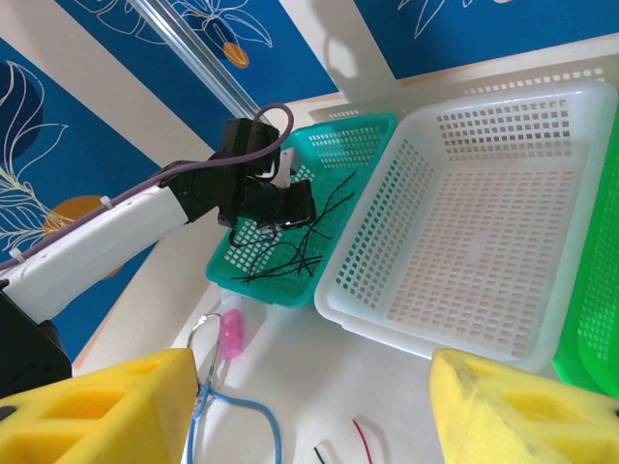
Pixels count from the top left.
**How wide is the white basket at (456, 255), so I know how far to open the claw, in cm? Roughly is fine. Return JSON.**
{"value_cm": 27}

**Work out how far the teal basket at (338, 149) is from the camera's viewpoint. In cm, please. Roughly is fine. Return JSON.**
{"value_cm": 73}

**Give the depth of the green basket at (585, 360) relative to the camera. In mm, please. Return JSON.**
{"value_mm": 303}

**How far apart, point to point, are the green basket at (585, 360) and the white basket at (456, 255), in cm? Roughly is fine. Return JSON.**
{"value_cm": 22}

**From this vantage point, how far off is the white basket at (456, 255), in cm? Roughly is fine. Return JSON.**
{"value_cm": 51}

